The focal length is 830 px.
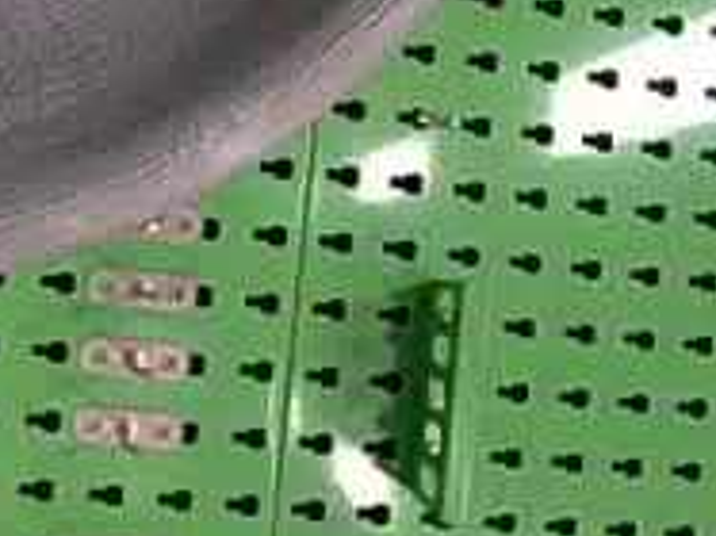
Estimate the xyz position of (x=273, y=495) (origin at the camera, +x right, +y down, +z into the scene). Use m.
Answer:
(-0.064, 0.168, 0.611)

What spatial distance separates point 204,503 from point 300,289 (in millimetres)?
172

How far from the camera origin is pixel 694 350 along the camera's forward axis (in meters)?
0.713

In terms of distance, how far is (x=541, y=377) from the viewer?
26.22 inches

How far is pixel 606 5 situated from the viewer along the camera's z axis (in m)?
0.678

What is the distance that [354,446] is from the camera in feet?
2.057

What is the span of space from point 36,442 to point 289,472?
0.185 metres

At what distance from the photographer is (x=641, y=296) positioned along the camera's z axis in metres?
0.687

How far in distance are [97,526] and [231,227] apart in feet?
0.777

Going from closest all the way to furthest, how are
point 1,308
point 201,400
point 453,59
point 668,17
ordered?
point 1,308 < point 201,400 < point 453,59 < point 668,17

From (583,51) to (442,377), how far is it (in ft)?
0.924

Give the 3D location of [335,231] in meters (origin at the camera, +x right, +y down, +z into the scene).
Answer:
(-0.020, -0.027, 0.621)

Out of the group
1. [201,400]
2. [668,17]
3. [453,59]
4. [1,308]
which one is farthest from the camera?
[668,17]

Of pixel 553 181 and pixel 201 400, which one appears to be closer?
pixel 201 400

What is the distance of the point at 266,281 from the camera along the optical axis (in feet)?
1.994

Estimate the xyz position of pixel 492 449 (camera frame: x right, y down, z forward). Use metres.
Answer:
(0.098, 0.138, 0.656)

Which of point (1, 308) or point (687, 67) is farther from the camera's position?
point (687, 67)

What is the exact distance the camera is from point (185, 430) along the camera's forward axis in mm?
612

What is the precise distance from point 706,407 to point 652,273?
0.114m

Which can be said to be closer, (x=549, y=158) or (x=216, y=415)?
(x=216, y=415)

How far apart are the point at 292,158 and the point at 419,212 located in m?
0.104

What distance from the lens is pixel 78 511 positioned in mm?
573

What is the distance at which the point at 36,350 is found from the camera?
573mm
